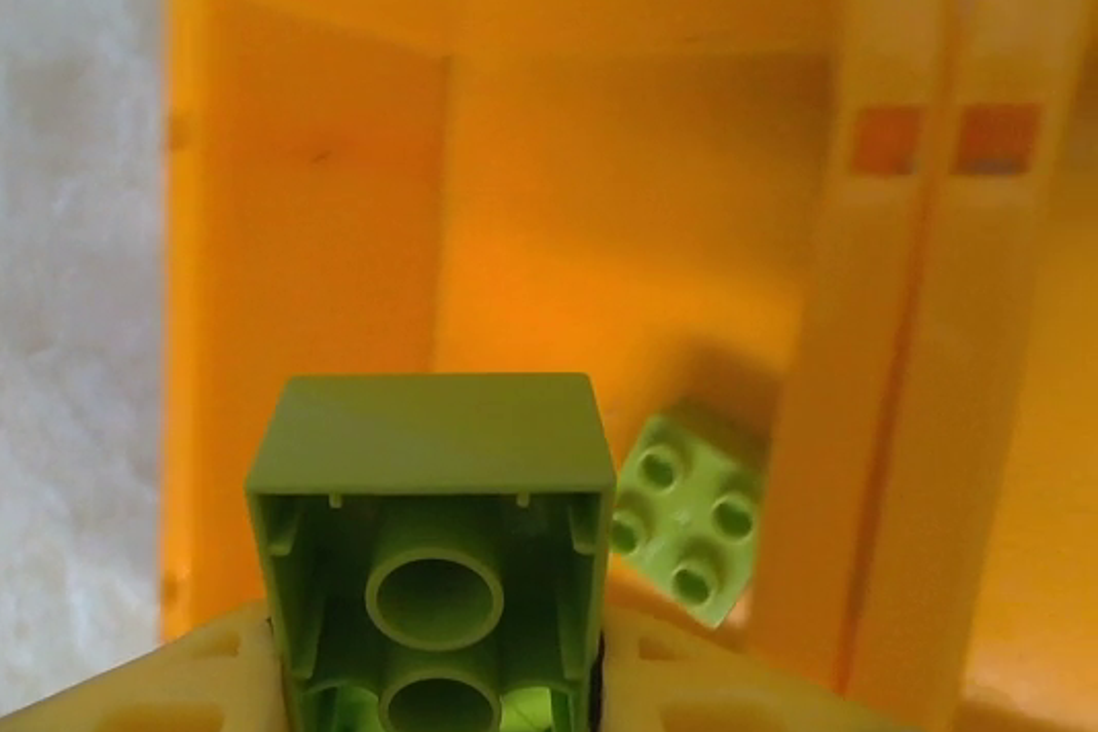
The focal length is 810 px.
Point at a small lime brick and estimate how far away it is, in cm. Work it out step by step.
Position in the image: (691, 517)
Endpoints: (654, 581), (739, 428)
Apparent span = sqrt((739 - 654)^2 + (581 - 428)^2) = 175 px
Actual span: about 3.5 cm
Distance = focal length * actual span / apparent span = 810 * 3.5 / 175 = 16.2 cm
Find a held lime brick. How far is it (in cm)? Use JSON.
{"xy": [430, 547], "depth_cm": 7.5}
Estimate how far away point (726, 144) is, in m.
0.16
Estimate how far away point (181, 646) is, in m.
0.08
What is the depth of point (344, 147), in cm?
17.0
